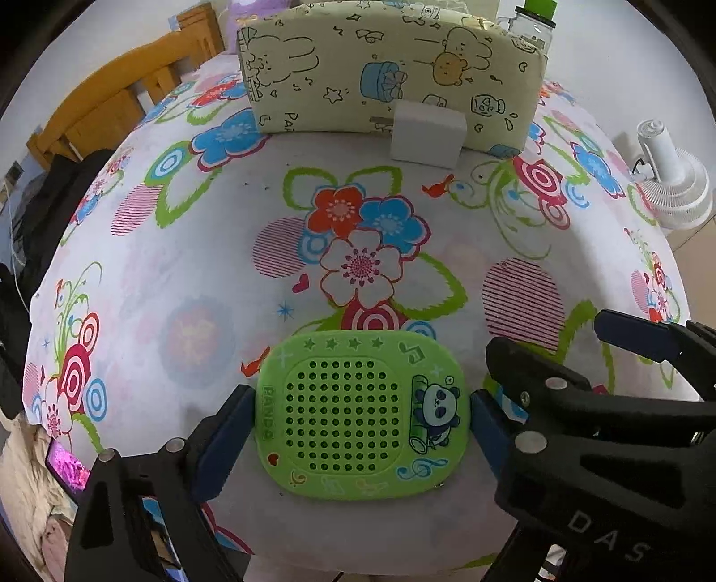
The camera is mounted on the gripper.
Along the camera's viewing axis, the spot at [355, 497] is 3.6 in out.
The depth of the spot at [324, 348] is 4.4 in.
Seen from the camera, of the spot at [382, 363] and the spot at [472, 223] the further one is the spot at [472, 223].
Checking the spot at [291, 149] against the spot at [401, 282], the one with less depth is the spot at [401, 282].
The z-distance from the camera to the spot at [424, 137] is 5.5 in.
Measured point to point, the spot at [382, 363] and the spot at [355, 497] are 2.3 in apart.
